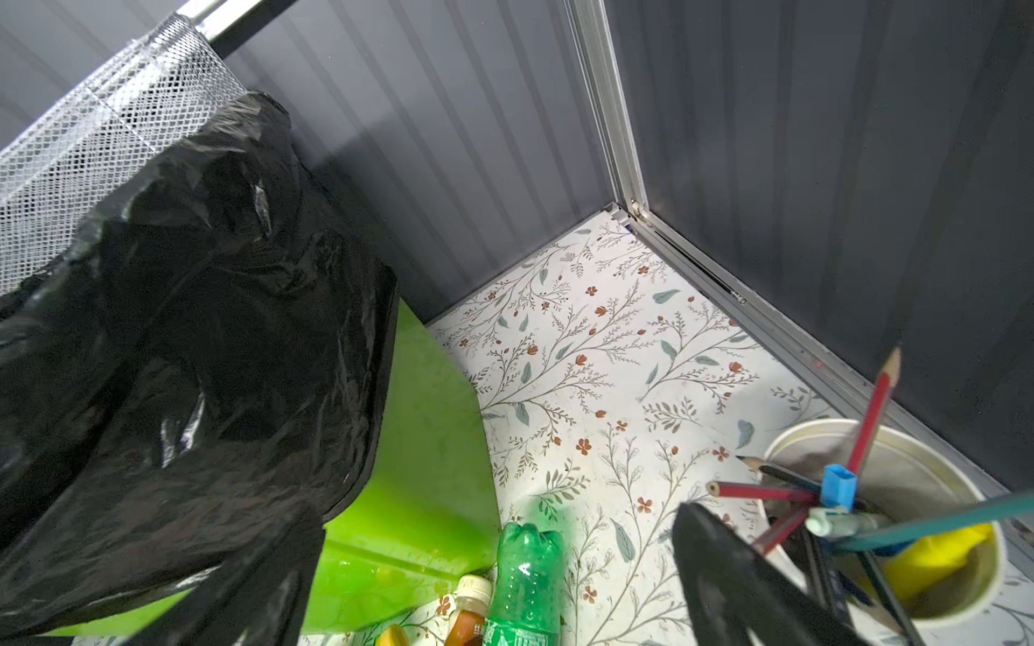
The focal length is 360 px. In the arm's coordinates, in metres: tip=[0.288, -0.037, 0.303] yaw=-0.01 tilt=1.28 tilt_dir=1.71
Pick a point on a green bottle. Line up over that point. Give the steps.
Green bottle: pixel (522, 622)
Going straight down, the gripper lands at: (661, 638)
Error right in the image ≈ -0.094 m
Error up in the image ≈ 0.010 m
Image right, in the arm's axes = (cos(yaw), sin(yaw)) = (cos(-0.01), sin(-0.01)) = (1.000, -0.010)
Image up, in the arm's axes = (-sin(yaw), cos(yaw)) = (0.010, 1.000)
Move = error right × image right + error up × image up = -0.094 × (1.000, -0.010) + 0.010 × (0.010, 1.000) = (-0.094, 0.011) m
New position = tip + move = (0.288, -0.037) + (-0.094, 0.011) = (0.194, -0.026) m
Length of the move = √((-0.094)² + 0.011²) = 0.095 m
Lined up before moving (within 0.02 m)? 0.095 ≥ 0.02, so no
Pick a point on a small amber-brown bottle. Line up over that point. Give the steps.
Small amber-brown bottle: pixel (472, 595)
Going straight down, the gripper lands at: (661, 638)
Error right in the image ≈ -0.153 m
Error up in the image ≈ 0.033 m
Image right, in the arm's axes = (cos(yaw), sin(yaw)) = (cos(-0.01), sin(-0.01)) = (1.000, -0.010)
Image up, in the arm's axes = (-sin(yaw), cos(yaw)) = (0.010, 1.000)
Move = error right × image right + error up × image up = -0.153 × (1.000, -0.010) + 0.033 × (0.010, 1.000) = (-0.153, 0.035) m
New position = tip + move = (0.288, -0.037) + (-0.153, 0.035) = (0.135, -0.002) m
Length of the move = √((-0.153)² + 0.035²) = 0.157 m
Lined up before moving (within 0.02 m)? 0.157 ≥ 0.02, so no
